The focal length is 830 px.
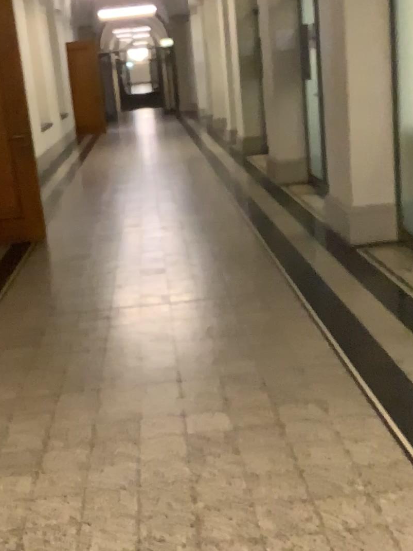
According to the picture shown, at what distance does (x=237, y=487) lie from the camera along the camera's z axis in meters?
3.00

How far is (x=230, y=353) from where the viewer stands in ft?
14.4

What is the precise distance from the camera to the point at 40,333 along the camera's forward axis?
4.89m

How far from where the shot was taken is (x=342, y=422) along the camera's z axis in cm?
348

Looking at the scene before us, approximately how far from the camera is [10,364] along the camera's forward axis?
4.44 meters

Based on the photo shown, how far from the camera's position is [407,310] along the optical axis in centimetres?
477

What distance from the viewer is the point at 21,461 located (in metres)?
3.33

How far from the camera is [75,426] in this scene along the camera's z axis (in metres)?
3.62

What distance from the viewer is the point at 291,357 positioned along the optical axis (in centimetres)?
427
